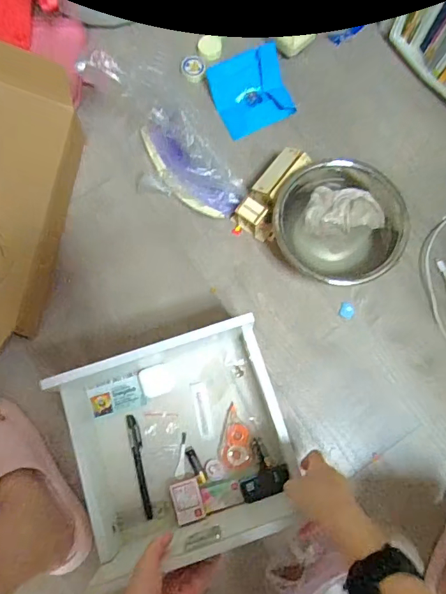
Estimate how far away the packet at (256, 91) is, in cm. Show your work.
Edge pixels: (214, 106), (282, 78)
True size ≈ 12.8 cm
Size in the image = √((282 - 214)² + (106 - 78)²) = 74 px
Focal length ≈ 440 px
Depth = focal length × true size / size in the image = 440 × 12.8 / 74 = 76.1 cm
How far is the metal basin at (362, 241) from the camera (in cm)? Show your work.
Edge pixels: (272, 222), (408, 222)
True size ≈ 21.0 cm
Size in the image = 408 - 272 = 136 px
Depth = focal length × true size / size in the image = 440 × 21.0 / 136 = 67.9 cm
